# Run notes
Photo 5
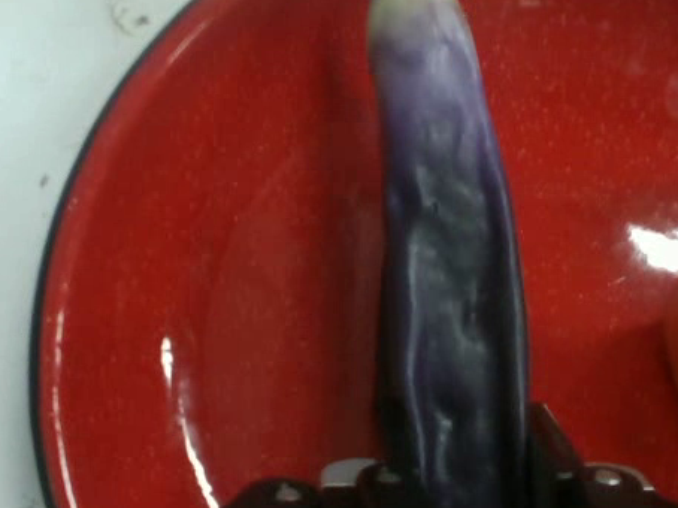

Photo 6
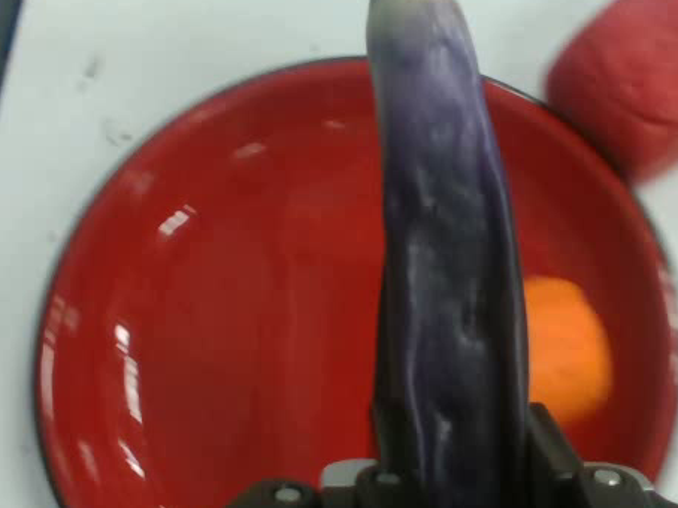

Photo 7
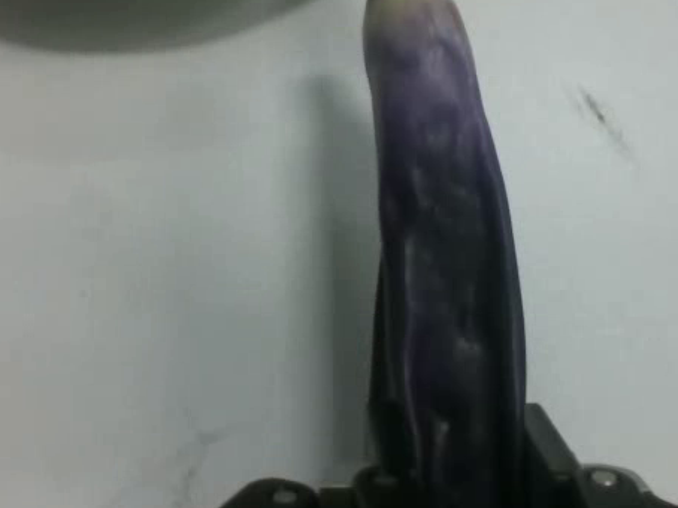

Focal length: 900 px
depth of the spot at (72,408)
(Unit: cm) 23 cm
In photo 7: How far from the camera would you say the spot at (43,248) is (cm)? 24 cm
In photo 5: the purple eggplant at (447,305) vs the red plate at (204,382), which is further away the red plate
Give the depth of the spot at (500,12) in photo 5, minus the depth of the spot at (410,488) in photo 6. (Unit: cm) 11 cm
